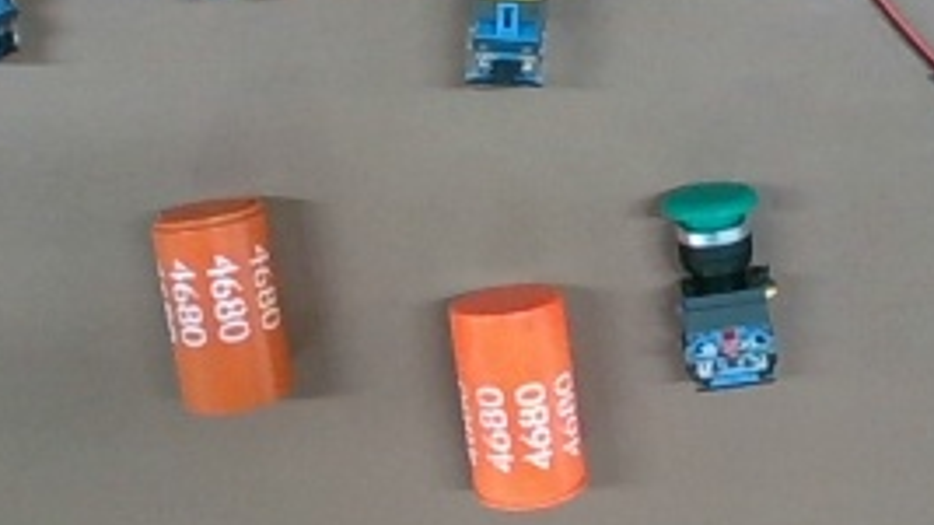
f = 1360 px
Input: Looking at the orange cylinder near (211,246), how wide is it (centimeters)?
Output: 5
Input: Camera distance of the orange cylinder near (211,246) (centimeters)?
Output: 53
